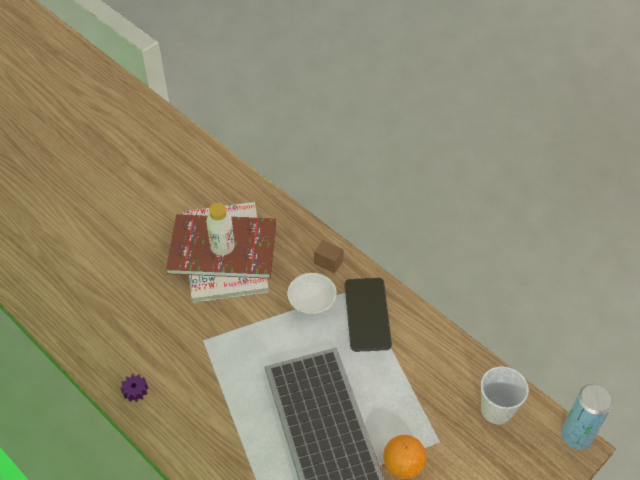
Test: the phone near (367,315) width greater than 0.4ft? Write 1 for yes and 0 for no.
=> 0
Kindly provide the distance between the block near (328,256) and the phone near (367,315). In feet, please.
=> 0.4ft
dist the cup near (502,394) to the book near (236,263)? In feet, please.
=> 1.7ft
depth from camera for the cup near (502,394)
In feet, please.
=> 5.1ft
